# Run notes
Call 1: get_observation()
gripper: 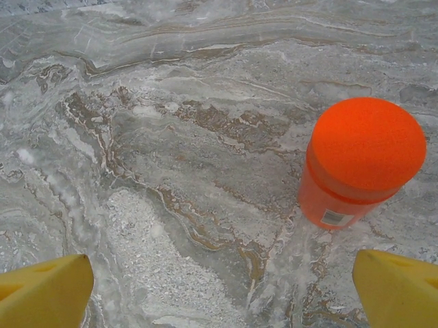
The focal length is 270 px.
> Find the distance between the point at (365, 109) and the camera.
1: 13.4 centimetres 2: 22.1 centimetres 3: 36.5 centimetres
1: 13.4 centimetres
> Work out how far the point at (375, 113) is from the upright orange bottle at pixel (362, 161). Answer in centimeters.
2.7 centimetres
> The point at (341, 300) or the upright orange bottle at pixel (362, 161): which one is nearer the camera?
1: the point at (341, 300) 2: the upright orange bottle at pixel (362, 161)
2: the upright orange bottle at pixel (362, 161)
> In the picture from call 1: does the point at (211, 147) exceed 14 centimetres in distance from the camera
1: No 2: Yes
2: Yes
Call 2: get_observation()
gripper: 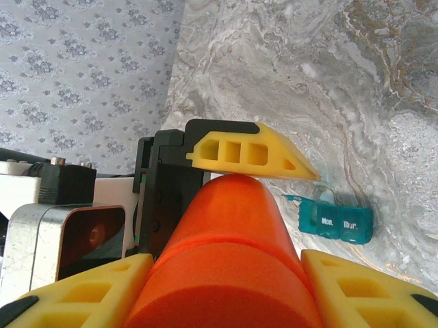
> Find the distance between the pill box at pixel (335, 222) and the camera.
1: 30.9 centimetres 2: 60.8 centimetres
1: 30.9 centimetres
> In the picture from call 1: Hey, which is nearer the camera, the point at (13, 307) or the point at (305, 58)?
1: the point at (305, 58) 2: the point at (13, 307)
2: the point at (13, 307)
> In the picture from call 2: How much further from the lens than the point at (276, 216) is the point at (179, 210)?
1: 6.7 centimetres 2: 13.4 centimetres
1: 6.7 centimetres
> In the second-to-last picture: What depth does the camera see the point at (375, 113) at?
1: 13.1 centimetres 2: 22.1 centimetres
1: 13.1 centimetres
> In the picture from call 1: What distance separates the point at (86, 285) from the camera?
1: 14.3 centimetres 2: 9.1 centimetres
2: 9.1 centimetres
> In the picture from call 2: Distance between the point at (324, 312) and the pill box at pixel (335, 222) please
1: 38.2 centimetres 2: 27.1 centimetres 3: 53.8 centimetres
2: 27.1 centimetres
